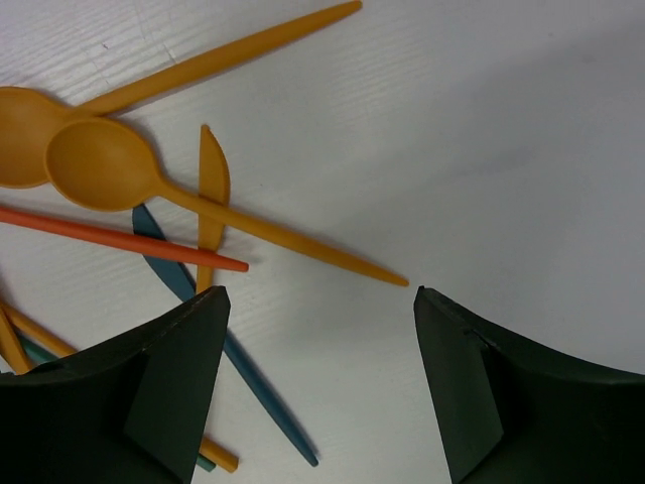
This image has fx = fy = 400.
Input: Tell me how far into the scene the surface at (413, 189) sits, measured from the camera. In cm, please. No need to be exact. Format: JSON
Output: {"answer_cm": 19}
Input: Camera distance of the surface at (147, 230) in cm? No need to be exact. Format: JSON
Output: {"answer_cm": 19}
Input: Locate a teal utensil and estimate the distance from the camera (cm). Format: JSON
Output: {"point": [259, 387], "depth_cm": 22}
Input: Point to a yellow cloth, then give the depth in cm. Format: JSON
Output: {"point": null, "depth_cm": null}
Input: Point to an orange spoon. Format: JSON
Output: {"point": [105, 166]}
